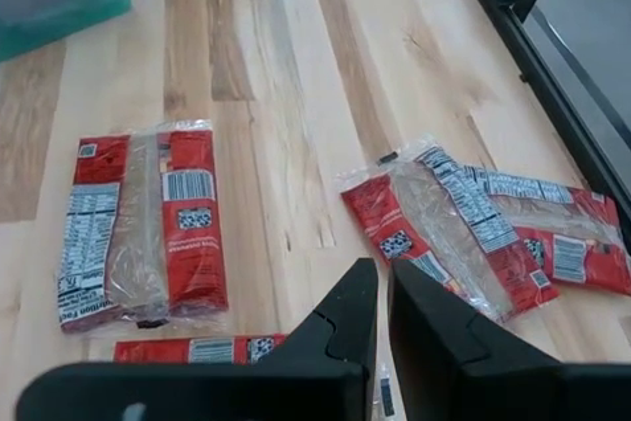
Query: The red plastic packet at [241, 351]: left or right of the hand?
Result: Left
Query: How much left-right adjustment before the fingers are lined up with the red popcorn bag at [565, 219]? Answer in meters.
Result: 0.183m right
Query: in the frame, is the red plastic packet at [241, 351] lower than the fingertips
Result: Yes
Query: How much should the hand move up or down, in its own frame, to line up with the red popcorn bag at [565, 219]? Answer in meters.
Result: 0.087m down
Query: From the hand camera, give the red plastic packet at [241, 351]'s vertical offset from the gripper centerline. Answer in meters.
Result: 0.125m down
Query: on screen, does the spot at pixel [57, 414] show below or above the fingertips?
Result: Below
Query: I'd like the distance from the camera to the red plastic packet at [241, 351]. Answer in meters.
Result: 0.269m
